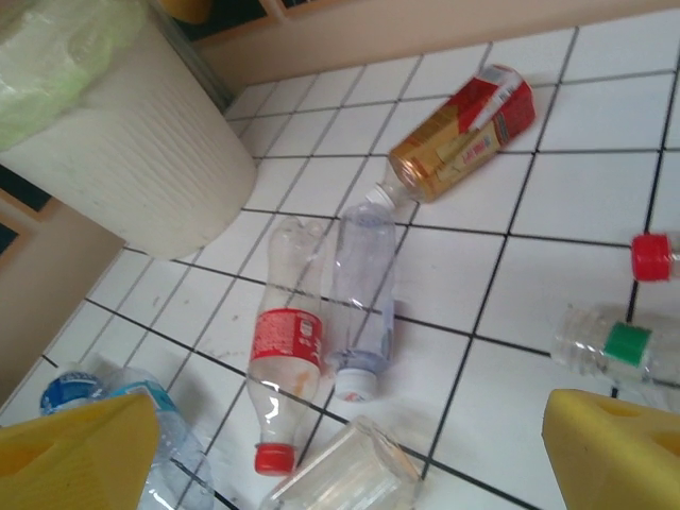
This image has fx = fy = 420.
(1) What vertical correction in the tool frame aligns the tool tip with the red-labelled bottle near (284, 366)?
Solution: 15.7 cm down
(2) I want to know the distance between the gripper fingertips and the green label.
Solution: 22.1 cm
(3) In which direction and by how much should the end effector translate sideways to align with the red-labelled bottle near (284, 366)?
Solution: 4.8 cm left
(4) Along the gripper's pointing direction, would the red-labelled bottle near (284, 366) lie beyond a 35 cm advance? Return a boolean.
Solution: false
